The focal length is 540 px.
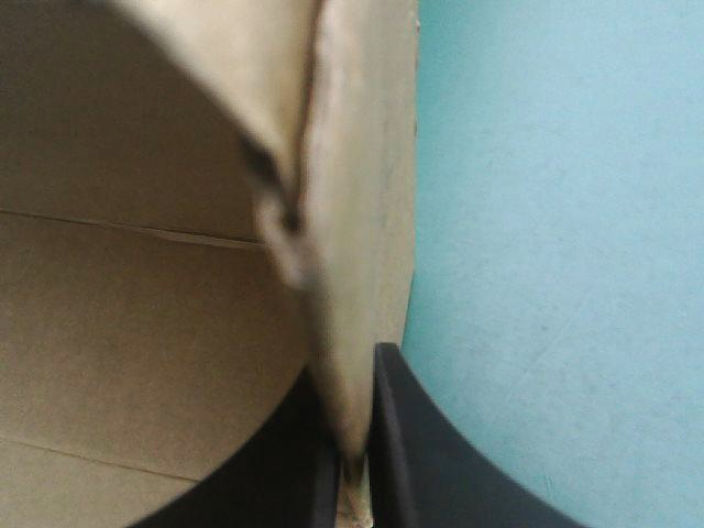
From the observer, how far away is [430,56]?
0.910 ft

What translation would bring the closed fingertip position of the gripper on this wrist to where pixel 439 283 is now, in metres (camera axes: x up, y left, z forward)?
(0.013, -0.037, 0.111)

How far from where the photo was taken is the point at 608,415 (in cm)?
20.5

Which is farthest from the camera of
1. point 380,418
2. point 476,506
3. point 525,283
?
point 525,283

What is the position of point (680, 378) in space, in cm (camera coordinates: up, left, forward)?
(-5.3, -12.4, 20.6)

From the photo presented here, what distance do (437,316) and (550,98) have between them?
11.8cm

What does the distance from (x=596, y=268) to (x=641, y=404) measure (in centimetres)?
5.4

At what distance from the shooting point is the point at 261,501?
64 millimetres

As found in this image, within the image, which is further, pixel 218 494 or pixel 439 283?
pixel 439 283

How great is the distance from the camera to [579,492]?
19.8 centimetres

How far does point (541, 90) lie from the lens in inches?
10.22

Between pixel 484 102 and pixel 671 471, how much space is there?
170 mm

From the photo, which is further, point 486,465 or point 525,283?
point 525,283

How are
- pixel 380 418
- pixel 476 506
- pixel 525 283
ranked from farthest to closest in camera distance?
1. pixel 525 283
2. pixel 380 418
3. pixel 476 506

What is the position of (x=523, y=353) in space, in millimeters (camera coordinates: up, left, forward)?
(-46, -69, 218)

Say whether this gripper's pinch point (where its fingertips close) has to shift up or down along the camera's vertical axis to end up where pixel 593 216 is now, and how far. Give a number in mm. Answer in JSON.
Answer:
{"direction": "up", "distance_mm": 42}

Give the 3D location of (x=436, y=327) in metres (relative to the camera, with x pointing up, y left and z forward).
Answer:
(-0.037, -0.036, 0.227)

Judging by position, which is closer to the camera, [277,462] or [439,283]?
[277,462]

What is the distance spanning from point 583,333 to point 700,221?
0.225 feet

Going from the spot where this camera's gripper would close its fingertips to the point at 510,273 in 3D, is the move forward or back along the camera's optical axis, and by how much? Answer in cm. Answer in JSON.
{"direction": "forward", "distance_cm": 10.8}

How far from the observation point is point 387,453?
0.079m

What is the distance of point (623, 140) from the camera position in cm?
24.4

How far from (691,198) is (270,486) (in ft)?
0.745

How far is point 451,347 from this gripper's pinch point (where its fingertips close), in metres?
0.109

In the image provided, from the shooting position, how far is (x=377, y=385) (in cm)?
9.9

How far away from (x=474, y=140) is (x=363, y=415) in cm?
18.3

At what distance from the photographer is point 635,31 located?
263 mm
